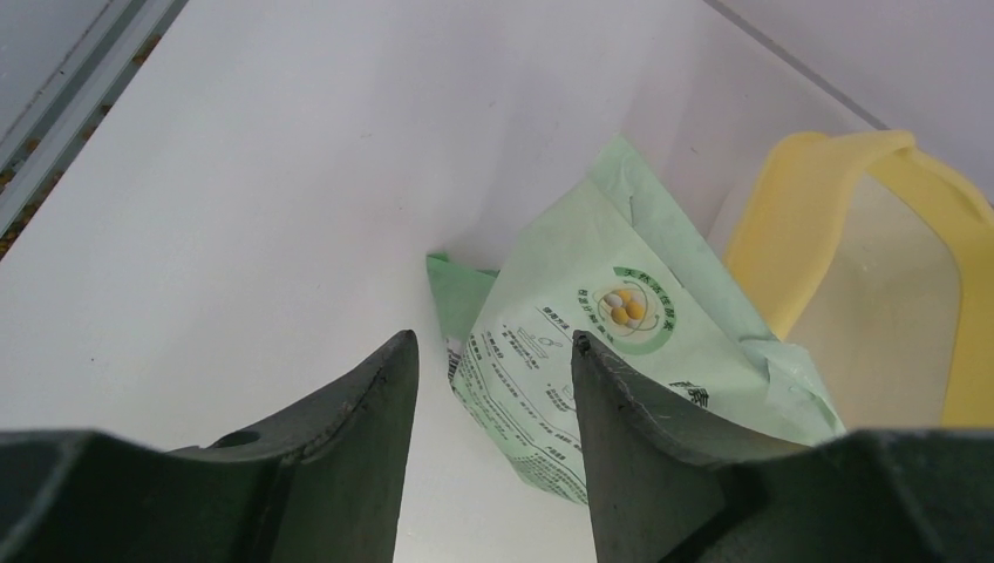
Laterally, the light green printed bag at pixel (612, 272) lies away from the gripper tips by 5 cm to the right.
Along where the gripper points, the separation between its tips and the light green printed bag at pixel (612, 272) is 7 cm.
